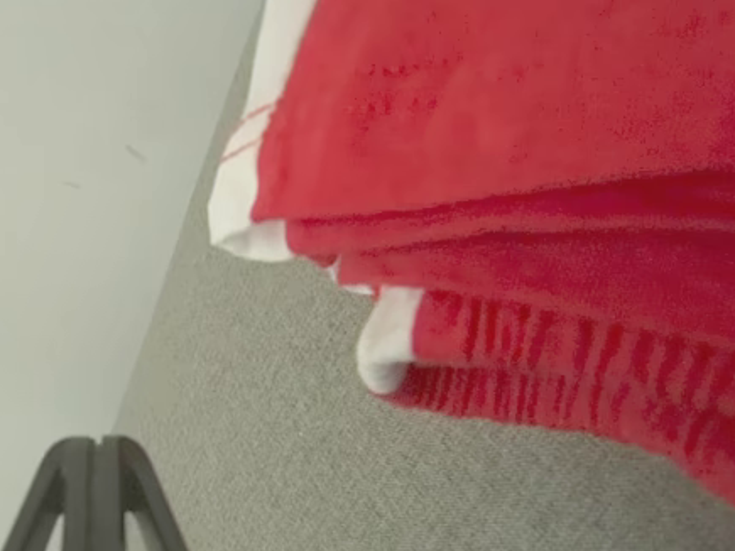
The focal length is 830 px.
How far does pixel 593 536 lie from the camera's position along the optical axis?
0.17m

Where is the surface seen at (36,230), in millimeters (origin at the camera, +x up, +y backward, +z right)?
(35, -563, -229)

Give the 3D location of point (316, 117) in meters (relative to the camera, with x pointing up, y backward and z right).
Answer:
(0.021, -0.115, -0.007)

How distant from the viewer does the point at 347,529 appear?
0.23 m

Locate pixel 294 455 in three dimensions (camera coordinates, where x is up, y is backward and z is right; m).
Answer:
(-0.056, -0.263, -0.022)

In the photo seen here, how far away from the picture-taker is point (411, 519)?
211mm

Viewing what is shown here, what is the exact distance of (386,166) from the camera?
0.10m

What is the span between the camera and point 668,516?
16.1 cm

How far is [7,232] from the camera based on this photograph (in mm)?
557

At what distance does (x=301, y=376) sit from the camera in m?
0.27

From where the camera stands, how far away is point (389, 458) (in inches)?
8.84

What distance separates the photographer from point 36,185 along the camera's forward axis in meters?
0.55

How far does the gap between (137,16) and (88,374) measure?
0.27 m
